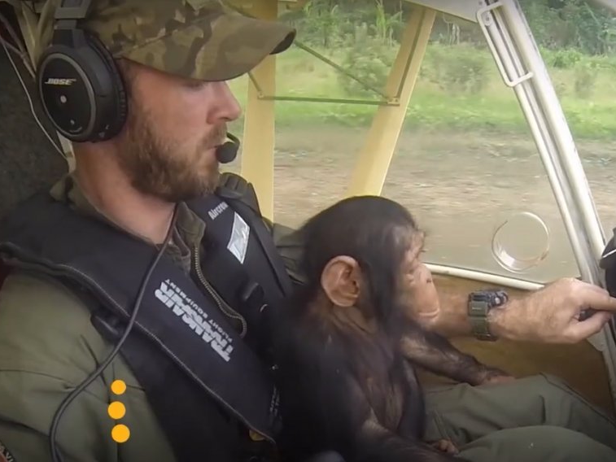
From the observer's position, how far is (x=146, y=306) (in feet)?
3.40

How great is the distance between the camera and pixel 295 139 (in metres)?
1.30

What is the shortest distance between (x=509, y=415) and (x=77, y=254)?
2.32 ft

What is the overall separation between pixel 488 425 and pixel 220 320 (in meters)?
0.48

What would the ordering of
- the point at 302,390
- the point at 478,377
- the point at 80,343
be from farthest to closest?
the point at 478,377 → the point at 302,390 → the point at 80,343

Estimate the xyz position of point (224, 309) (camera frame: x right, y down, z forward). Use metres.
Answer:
(-0.12, 0.11, 1.19)

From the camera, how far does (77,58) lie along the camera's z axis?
0.96 m

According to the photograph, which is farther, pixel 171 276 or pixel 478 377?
pixel 478 377

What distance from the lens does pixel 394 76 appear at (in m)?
1.28

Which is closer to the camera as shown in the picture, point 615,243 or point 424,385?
point 615,243

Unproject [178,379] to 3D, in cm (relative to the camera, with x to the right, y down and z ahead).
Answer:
(-16, 18, 104)

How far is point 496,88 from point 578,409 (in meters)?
0.51

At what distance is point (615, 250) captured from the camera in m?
1.16

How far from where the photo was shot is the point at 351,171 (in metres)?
1.33

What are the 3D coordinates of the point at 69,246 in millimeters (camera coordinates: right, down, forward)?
(-288, 19, 1042)

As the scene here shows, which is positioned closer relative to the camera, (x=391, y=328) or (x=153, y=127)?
(x=153, y=127)

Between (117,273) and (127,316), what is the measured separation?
0.06m

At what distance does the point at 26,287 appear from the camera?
3.42 feet

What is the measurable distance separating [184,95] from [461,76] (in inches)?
16.3

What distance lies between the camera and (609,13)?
1113 mm

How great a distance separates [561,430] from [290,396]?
386 millimetres

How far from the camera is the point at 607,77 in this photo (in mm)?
1139

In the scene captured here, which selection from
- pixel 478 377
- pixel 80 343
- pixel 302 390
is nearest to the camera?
pixel 80 343
